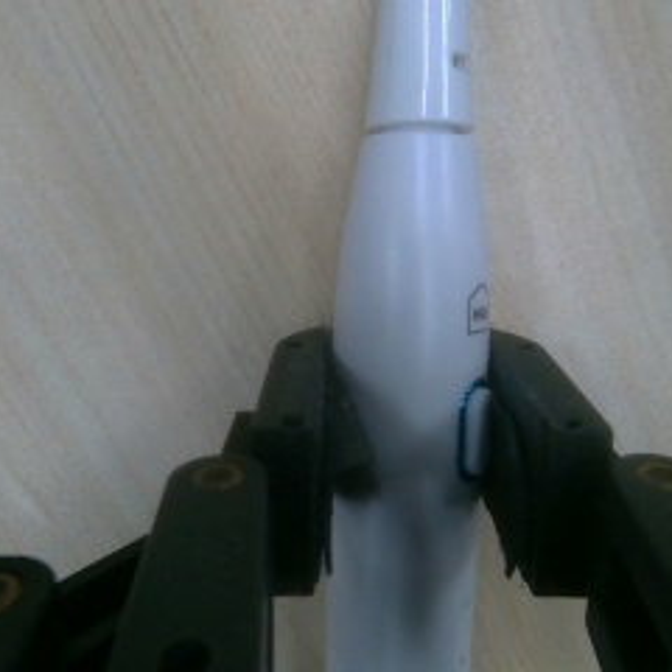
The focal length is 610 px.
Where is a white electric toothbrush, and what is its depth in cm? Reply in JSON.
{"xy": [410, 301], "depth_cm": 8.0}
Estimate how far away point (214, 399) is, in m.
0.112
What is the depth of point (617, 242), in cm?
10.7
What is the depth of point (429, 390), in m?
0.082
